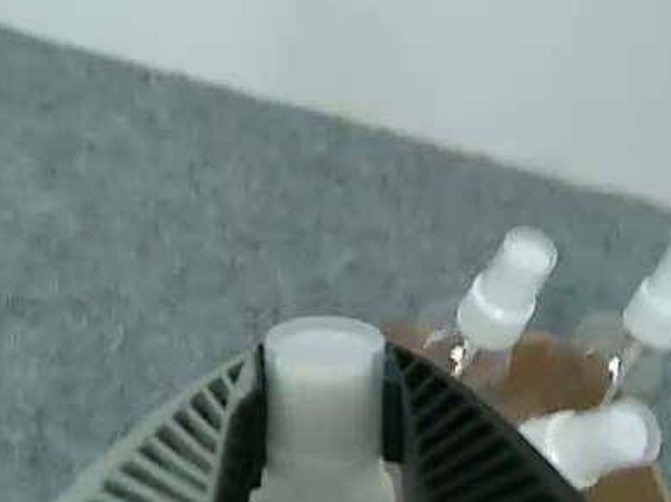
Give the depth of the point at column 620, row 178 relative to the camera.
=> That's 536 millimetres.
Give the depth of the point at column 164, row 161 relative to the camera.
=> That's 420 millimetres.
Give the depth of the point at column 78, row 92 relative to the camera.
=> That's 434 millimetres.
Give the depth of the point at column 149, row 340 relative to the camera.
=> That's 345 millimetres.
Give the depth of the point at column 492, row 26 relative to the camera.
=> That's 448 millimetres.
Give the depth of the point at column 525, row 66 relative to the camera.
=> That's 467 millimetres.
